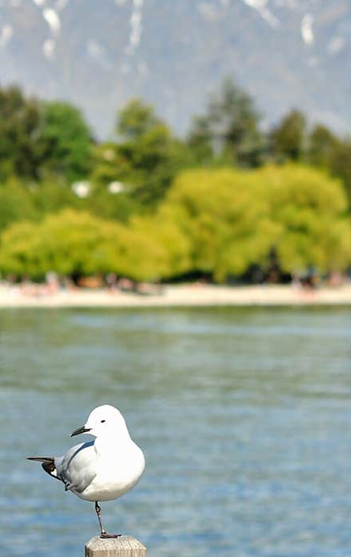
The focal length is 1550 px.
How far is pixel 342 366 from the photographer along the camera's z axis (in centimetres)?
5350

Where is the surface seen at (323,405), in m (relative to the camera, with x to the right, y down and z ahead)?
(4.08, 3.51, 43.09)

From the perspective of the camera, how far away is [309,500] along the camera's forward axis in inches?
1117

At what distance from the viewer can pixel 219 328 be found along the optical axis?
6933 centimetres

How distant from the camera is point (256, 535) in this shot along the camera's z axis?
2453 cm

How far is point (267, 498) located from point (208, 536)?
14.3 ft

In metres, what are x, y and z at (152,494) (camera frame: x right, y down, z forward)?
(-0.41, 3.90, 28.53)

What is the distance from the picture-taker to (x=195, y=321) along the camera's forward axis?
7467cm

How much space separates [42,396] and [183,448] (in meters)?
9.57

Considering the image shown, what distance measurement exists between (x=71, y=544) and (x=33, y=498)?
4.99 meters

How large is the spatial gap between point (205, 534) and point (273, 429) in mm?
13923

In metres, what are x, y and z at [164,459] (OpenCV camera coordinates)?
(-0.22, 3.78, 32.84)

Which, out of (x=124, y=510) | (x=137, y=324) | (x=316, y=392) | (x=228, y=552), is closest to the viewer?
(x=228, y=552)

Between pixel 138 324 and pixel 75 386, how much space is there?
90.2 feet

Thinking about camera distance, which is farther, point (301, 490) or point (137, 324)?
point (137, 324)

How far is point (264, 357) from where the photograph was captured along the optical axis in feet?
185

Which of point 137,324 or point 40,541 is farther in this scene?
point 137,324

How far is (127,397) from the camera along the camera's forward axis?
43.6 m

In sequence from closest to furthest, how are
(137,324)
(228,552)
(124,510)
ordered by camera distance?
1. (228,552)
2. (124,510)
3. (137,324)

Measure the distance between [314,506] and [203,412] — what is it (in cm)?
1395

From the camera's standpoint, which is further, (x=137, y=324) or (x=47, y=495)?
(x=137, y=324)

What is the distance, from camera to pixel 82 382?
4609cm

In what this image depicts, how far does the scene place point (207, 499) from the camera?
2800 centimetres
